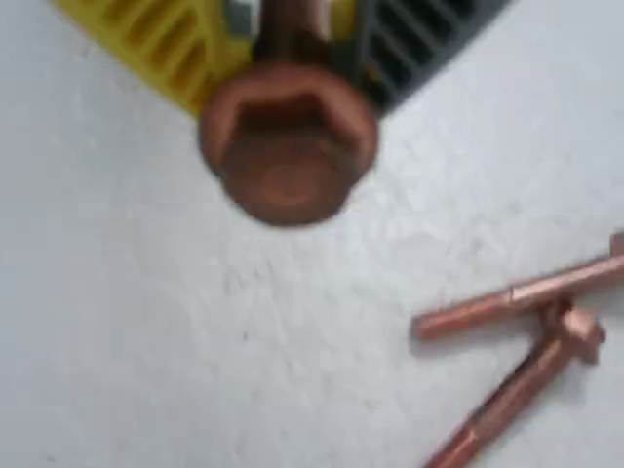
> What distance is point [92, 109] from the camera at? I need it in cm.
27.8
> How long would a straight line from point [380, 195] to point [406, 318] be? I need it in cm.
7.6
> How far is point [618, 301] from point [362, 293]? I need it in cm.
14.3
